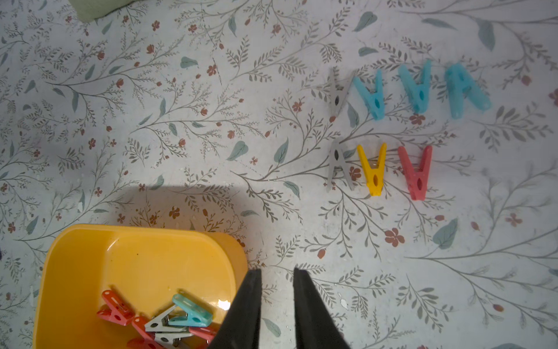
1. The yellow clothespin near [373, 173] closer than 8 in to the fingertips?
Yes
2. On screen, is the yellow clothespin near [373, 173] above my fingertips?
Yes.
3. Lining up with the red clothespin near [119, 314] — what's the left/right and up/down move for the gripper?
In its own frame, the gripper should go toward the red clothespin near [119, 314] by 8.2 in to the left and 7.3 in down.
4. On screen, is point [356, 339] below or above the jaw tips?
Point [356, 339] appears below the jaw tips in the image.
